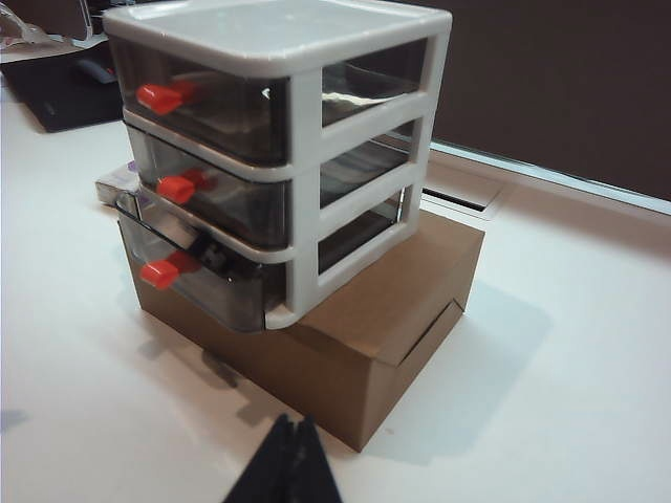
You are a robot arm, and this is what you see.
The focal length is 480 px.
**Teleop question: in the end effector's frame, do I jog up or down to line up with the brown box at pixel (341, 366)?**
Down.

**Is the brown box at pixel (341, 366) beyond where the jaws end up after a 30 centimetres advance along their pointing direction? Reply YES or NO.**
NO.

